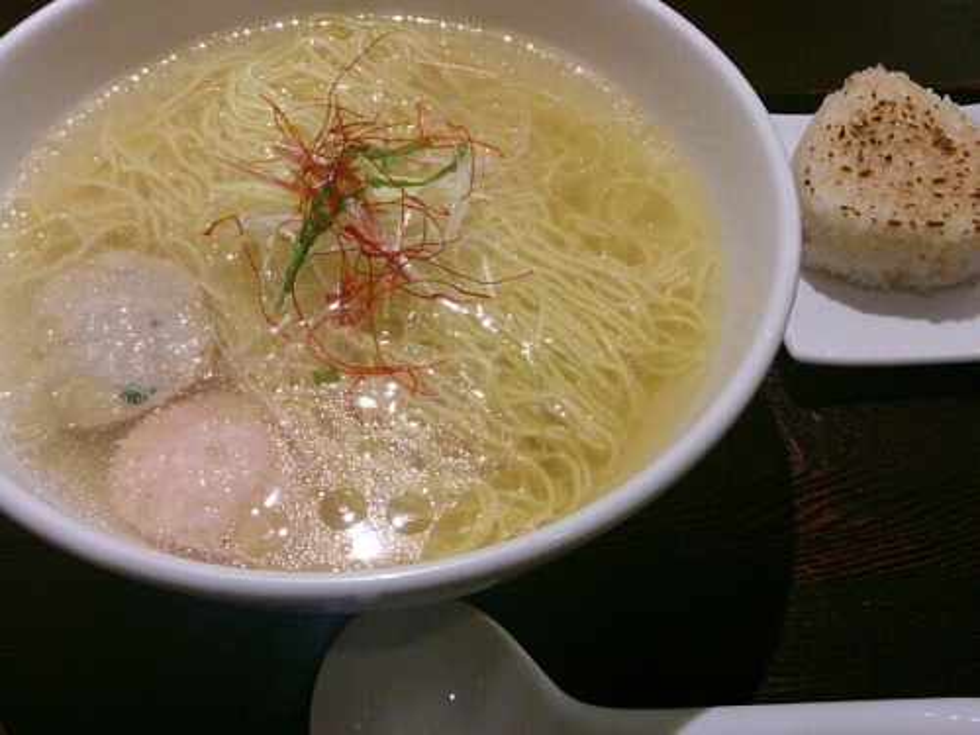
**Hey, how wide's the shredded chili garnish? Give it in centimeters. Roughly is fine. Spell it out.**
Eight centimetres.

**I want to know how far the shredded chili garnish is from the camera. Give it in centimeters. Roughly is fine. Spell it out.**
Thirty-one centimetres.

